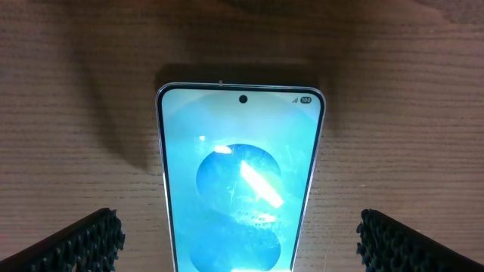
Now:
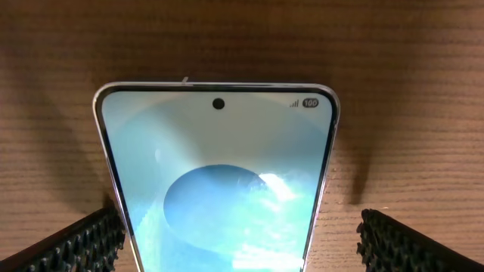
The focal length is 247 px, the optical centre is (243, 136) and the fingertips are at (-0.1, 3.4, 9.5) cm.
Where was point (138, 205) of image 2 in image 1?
[177, 174]
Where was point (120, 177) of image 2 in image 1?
[167, 154]
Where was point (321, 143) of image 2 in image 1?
[312, 132]
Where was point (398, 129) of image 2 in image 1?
[368, 123]
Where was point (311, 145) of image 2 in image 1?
[305, 131]
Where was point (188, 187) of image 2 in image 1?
[216, 160]
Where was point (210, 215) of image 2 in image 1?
[230, 184]
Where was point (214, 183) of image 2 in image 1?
[235, 158]
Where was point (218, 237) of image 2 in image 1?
[235, 203]
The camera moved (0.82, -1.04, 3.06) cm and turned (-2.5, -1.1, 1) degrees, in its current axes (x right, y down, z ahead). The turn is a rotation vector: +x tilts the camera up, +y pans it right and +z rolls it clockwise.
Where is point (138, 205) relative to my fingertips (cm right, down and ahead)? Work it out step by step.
Match in image 1: (177, 174)
Lens distortion: small
Corrected for the turn = (177, 174) rotated by (2.5, 1.1, -1) degrees = (183, 164)
Disparity in x = 183 - 138 = 45 px
Pixels from centre = 183 - 243 = -60 px
Depth = (focal length * move right - pixels from centre * move ahead) / disparity = (247 * 0.82 - (-60) * 3.06) / 45 = (202.54 - (-183.6)) / 45 = 386.14 / 45 = 8.6 cm
Right of the camera = (x - centre x) * depth / focal length = (138 - 243) * 8.6 / 247 = -3.7 cm
Down from the camera = (y - centre y) * depth / focal length = (205 - 136) * 8.6 / 247 = 2.4 cm
Offset = (right, down, depth) - fingertips = (-3.7, 2.4, 8.6) - (-0.1, 3.4, 9.5) = (-3.6, -1.0, -0.9) cm
Between the fingers? maybe
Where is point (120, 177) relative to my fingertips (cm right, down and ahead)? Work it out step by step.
Match in image 1: (167, 154)
Lens distortion: small
Corrected for the turn = (167, 154) rotated by (2.5, 1.1, -1) degrees = (173, 144)
Disparity in x = 173 - 120 = 53 px
Pixels from centre = 173 - 243 = -70 px
Depth = (focal length * move right - pixels from centre * move ahead) / disparity = (247 * 0.82 - (-70) * 3.06) / 53 = (202.54 - (-214.2)) / 53 = 416.74 / 53 = 7.9 cm
Right of the camera = (x - centre x) * depth / focal length = (120 - 243) * 7.9 / 247 = -3.9 cm
Down from the camera = (y - centre y) * depth / focal length = (177 - 136) * 7.9 / 247 = 1.3 cm
Offset = (right, down, depth) - fingertips = (-3.9, 1.3, 7.9) - (-0.1, 3.4, 9.5) = (-3.8, -2.1, -1.6) cm
Between the fingers? no
